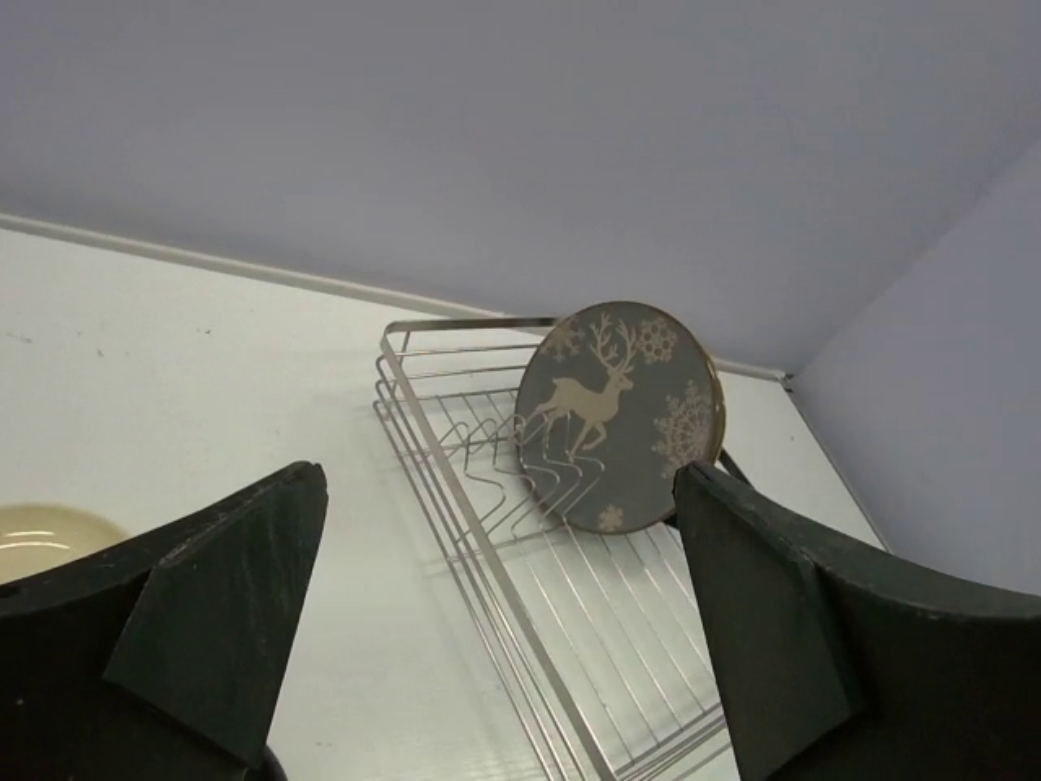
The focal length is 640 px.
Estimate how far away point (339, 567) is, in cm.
48.9
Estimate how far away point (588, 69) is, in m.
0.605
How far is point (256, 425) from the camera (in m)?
0.539
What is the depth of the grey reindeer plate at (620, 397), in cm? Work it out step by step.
Real size ≈ 20.9 cm
Edge pixels: (541, 504), (687, 331)
Size in pixels = √((687 - 541)² + (504 - 331)²) = 226 px
Distance = focal length · real size / size in pixels = 640 · 20.9 / 226 = 59.2 cm
